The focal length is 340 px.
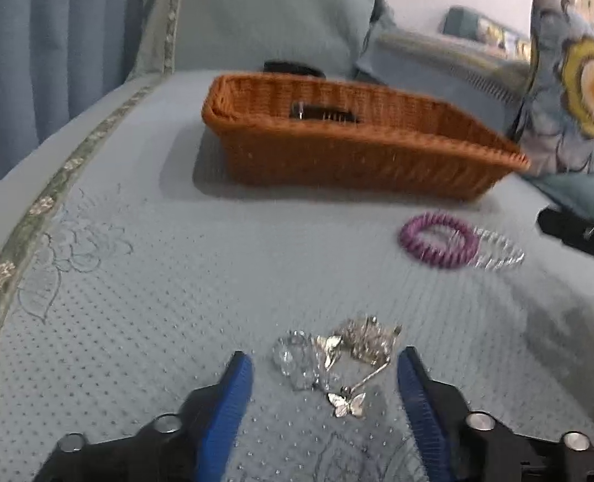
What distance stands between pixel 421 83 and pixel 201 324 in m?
0.821

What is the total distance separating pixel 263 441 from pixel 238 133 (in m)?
0.180

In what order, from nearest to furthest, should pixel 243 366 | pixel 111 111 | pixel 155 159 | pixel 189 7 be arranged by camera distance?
pixel 243 366 → pixel 155 159 → pixel 111 111 → pixel 189 7

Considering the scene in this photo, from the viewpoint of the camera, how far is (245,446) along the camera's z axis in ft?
0.355

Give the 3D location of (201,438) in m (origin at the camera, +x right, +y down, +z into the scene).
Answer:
(-0.024, 0.046, 0.068)

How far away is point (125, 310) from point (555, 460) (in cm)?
18.1

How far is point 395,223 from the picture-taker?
0.245m

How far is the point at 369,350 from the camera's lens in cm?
15.0

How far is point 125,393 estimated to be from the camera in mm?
118

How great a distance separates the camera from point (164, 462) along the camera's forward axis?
6.0 centimetres

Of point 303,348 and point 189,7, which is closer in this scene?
point 303,348

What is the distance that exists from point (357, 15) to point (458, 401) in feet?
4.158

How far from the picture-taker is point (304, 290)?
179 millimetres

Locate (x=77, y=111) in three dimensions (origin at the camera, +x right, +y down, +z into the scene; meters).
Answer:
(-0.516, -0.313, 0.633)

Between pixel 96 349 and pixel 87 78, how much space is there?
2.590ft

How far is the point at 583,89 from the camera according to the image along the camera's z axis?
35.8 centimetres

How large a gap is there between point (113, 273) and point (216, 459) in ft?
0.453

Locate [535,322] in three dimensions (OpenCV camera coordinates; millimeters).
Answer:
(151, 49, 174)

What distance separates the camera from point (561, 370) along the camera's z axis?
0.470ft

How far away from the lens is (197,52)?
949 millimetres

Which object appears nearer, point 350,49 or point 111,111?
point 111,111

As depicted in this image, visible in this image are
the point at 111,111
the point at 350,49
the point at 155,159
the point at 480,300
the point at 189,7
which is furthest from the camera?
the point at 350,49

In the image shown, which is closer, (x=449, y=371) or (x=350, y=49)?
(x=449, y=371)
